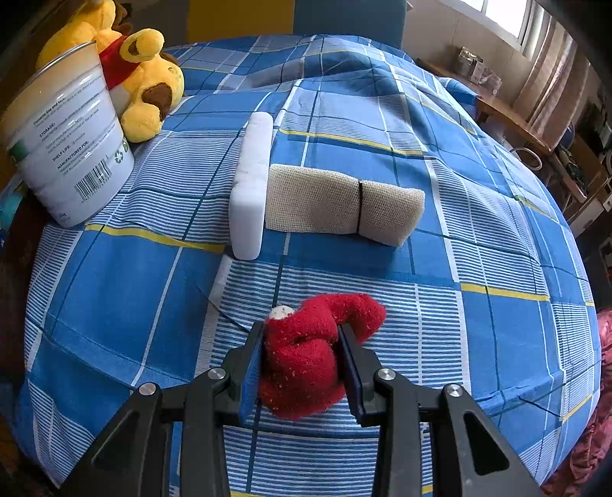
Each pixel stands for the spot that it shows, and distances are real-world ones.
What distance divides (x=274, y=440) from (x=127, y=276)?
0.147m

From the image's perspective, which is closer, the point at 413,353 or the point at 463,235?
the point at 413,353

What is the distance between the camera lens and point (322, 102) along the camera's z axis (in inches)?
10.60

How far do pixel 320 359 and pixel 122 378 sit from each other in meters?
0.126

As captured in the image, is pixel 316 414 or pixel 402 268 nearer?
pixel 316 414

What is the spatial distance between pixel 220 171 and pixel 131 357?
170mm

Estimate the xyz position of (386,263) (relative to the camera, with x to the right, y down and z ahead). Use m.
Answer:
(0.061, -0.002, 0.160)

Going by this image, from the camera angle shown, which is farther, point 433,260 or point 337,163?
point 337,163

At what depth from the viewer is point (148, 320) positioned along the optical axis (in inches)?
5.02

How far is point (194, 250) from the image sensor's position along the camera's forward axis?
15.4 cm

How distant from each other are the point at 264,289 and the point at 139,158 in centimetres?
21.8

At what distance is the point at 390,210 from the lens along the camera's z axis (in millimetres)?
141

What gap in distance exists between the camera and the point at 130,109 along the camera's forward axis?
0.164 meters

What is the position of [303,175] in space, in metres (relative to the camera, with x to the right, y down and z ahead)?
(0.002, -0.057, 0.140)

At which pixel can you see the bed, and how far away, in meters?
[114, 290], 0.133 meters

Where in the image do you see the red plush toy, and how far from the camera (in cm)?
[310,355], 9.6 cm

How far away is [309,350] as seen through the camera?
9.7 centimetres

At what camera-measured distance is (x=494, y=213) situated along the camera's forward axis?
18.6 cm

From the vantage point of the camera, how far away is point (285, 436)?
0.335ft
